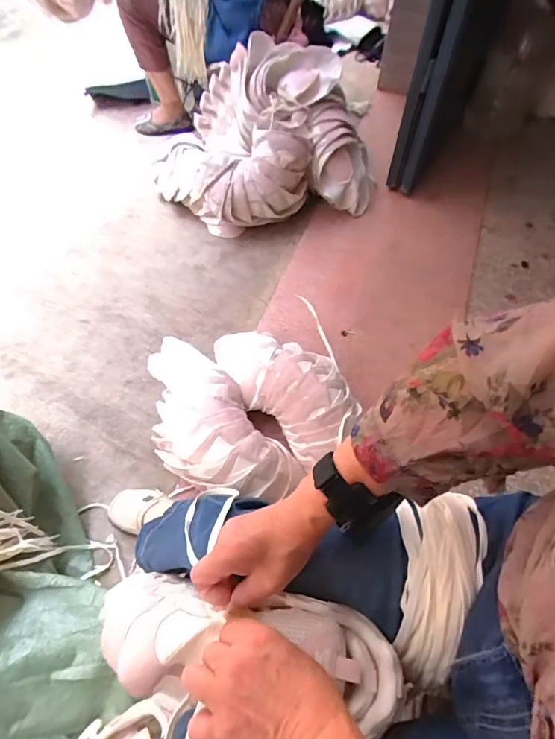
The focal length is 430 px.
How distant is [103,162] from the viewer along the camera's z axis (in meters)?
1.667

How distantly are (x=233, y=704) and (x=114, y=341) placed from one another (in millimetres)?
1005

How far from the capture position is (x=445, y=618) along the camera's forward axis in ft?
1.208

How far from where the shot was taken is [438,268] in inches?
49.71

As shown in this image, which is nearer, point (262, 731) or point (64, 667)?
point (262, 731)

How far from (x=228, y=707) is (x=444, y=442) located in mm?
232

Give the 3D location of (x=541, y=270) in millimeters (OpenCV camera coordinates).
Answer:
(788, -298, 1284)

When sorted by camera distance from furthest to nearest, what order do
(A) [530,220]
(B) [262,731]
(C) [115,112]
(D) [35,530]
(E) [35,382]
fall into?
(C) [115,112], (A) [530,220], (E) [35,382], (D) [35,530], (B) [262,731]

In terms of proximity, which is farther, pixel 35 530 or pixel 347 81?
pixel 347 81

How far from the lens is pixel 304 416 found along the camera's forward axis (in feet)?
2.778

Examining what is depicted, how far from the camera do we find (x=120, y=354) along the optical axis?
1.138 meters

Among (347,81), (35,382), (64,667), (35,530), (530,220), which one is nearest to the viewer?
(64,667)

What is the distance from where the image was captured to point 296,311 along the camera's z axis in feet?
3.858

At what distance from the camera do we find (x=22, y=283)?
4.256ft

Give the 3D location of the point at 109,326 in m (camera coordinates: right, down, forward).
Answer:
(-0.463, -0.118, 1.183)

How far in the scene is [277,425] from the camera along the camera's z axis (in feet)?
3.088

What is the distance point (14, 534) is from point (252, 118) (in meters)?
1.227

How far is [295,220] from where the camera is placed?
4.653 feet

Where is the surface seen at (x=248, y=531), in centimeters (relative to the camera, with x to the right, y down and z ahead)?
(-2.4, 13.4, 35.4)

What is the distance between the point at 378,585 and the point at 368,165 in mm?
1436

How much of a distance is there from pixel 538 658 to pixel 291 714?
0.156m

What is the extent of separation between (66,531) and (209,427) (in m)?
0.353

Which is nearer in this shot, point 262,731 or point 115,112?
point 262,731
